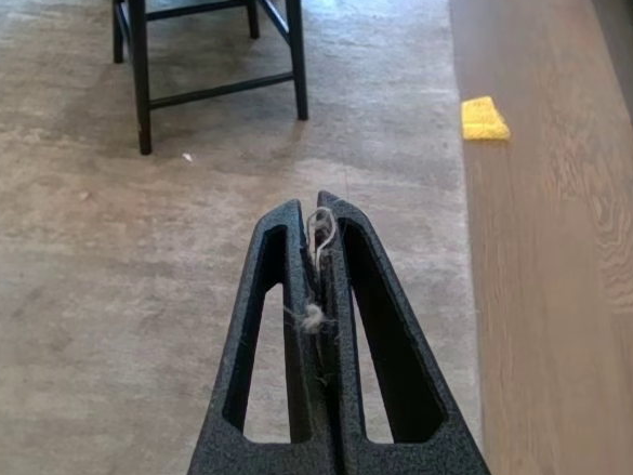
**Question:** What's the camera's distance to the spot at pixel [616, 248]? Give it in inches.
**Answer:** About 61.3 inches

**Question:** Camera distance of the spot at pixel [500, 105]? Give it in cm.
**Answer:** About 186.3 centimetres

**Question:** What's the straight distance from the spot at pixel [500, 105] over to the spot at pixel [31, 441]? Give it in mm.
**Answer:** About 1373 millimetres

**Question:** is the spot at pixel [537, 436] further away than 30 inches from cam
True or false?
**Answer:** True

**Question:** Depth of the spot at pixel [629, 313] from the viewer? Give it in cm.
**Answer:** About 144.5 centimetres

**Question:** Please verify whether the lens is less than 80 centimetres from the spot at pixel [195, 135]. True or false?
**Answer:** False

